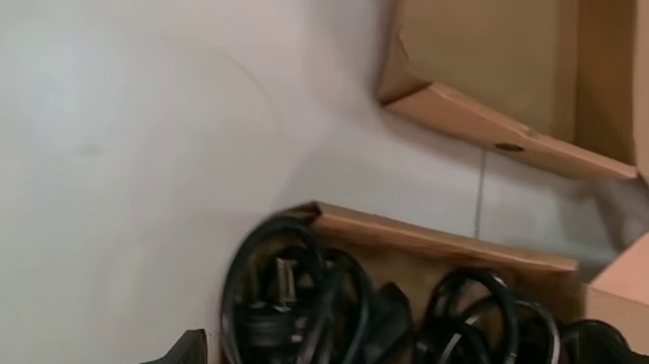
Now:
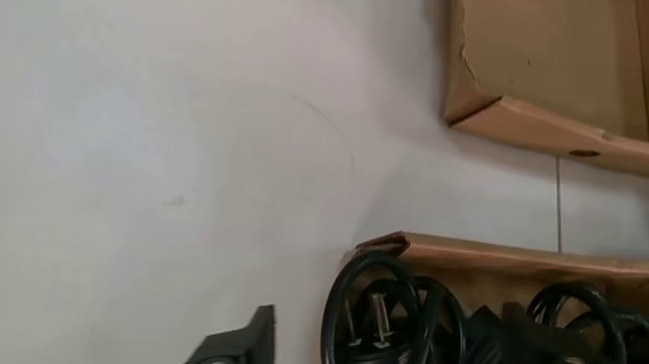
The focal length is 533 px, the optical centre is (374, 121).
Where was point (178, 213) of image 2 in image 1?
[92, 160]
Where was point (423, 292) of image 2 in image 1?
[330, 263]
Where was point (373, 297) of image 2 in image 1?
[279, 262]
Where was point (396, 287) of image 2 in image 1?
[304, 255]
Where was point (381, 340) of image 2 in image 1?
[282, 304]
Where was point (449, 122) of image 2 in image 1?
[382, 102]
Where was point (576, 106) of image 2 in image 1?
[509, 102]
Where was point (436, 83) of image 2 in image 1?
[375, 63]
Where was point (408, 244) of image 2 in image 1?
[321, 213]
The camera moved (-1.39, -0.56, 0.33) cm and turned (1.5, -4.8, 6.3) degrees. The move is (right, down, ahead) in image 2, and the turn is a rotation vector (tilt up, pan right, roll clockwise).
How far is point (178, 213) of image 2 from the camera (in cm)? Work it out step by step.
Same point in image 1: (92, 160)
Lens distortion: small
With the camera's turn undone = (92, 160) rotated by (-1.5, 4.8, -6.3) degrees = (152, 199)
Disparity in x = 152 - 178 = -26 px
Pixels from centre = 152 - 374 = -222 px
Depth = (focal length * move right - pixels from centre * move ahead) / disparity = (533 * (-1.39) - (-222) * 0.33) / (-26) = (-740.87 - (-73.26)) / (-26) = -667.61 / (-26) = 25.7 cm
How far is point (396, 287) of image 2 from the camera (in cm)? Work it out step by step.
Same point in image 1: (304, 255)
Lens distortion: small
With the camera's turn undone = (304, 255) rotated by (-1.5, 4.8, -6.3) degrees = (364, 273)
Disparity in x = 364 - 396 = -32 px
Pixels from centre = 364 - 374 = -10 px
Depth = (focal length * move right - pixels from centre * move ahead) / disparity = (533 * (-1.39) - (-10) * 0.33) / (-32) = (-740.87 - (-3.3)) / (-32) = -737.57 / (-32) = 23.0 cm
